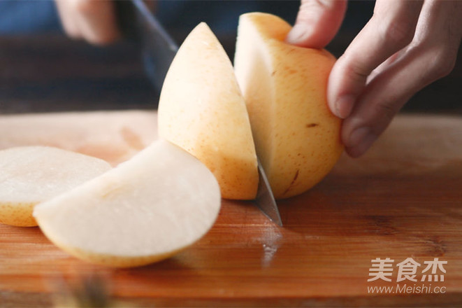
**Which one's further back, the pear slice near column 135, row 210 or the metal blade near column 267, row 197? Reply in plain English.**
Of the pear slice near column 135, row 210 and the metal blade near column 267, row 197, the one sitting further away is the metal blade.

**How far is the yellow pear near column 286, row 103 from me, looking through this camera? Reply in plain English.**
The yellow pear near column 286, row 103 is at a depth of 31.3 cm.

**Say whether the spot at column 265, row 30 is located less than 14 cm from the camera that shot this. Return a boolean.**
False

